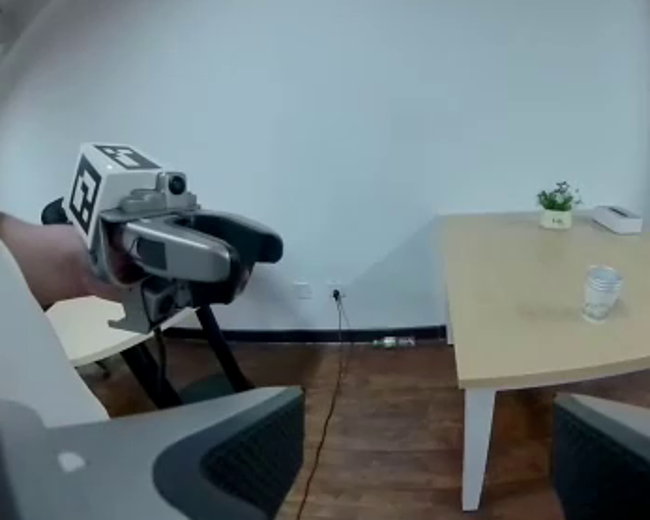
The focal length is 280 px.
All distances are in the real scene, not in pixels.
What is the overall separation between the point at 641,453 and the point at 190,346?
2357 millimetres

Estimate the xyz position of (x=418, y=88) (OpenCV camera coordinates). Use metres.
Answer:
(0.357, -0.741, 1.053)

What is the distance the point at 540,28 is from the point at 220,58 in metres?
1.510

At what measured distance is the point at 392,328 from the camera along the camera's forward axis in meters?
1.561

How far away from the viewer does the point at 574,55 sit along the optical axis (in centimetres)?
72.8

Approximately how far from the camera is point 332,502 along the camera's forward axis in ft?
2.921

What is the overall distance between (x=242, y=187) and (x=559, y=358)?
1.535 metres

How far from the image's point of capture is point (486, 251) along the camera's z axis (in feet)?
2.559

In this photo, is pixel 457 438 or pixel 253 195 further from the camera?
pixel 253 195

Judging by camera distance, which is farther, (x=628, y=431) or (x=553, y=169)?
(x=553, y=169)

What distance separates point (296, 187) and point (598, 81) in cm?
151.7

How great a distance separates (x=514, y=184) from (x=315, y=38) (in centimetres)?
112.9

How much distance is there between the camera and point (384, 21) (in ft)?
3.254

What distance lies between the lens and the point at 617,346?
1.000 ft

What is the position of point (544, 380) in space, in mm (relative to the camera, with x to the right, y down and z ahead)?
(337, 203, 340)

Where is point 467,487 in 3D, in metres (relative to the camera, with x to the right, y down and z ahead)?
(0.359, 0.672, 0.614)

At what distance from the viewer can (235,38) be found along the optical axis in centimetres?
124.0

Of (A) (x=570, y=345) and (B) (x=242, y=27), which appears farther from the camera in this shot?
(B) (x=242, y=27)

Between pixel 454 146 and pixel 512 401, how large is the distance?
3.914ft

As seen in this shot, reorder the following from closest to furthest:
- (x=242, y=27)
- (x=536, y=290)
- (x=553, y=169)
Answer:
1. (x=536, y=290)
2. (x=553, y=169)
3. (x=242, y=27)

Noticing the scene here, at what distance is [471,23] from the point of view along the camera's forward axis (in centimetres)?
86.3

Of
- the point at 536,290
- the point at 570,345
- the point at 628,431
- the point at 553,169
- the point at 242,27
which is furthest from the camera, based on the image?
the point at 242,27

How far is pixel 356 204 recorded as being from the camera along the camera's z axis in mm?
1350
